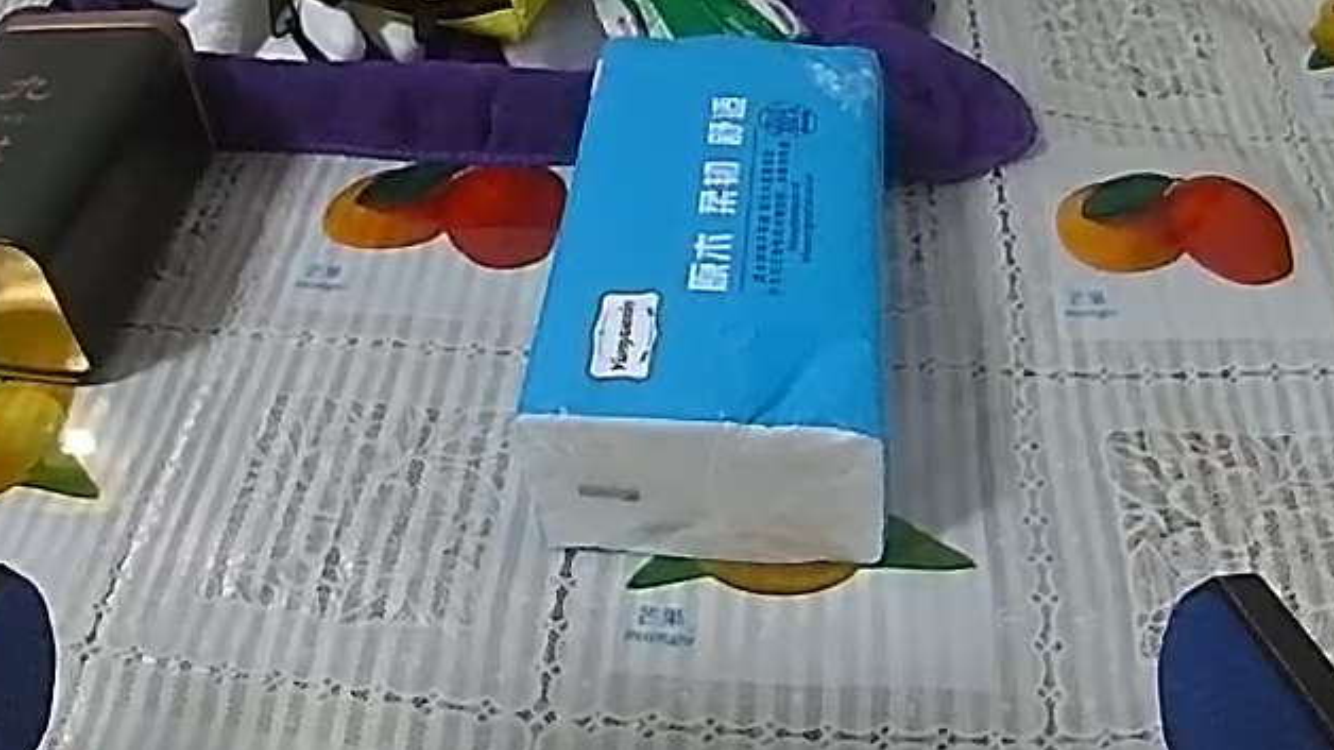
**Do you think the blue tissue pack is too wide for the gripper fingers if they open to 18 centimeters?
[a] Yes
[b] No**
b

**Toward the blue tissue pack, does the dark box @ (9, 247) need to move up or down in the image?
[a] up
[b] down**
b

**in the frame, does the dark box @ (9, 247) sit left or right of the blue tissue pack?
[a] left
[b] right**
a

